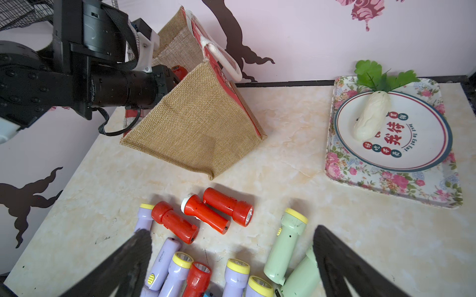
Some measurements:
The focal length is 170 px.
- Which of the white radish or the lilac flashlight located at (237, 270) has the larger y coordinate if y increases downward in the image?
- The lilac flashlight.
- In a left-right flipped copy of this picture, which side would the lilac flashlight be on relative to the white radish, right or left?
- Right.
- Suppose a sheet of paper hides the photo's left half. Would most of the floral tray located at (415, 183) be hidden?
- No.
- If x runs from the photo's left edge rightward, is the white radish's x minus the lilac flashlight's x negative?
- No.
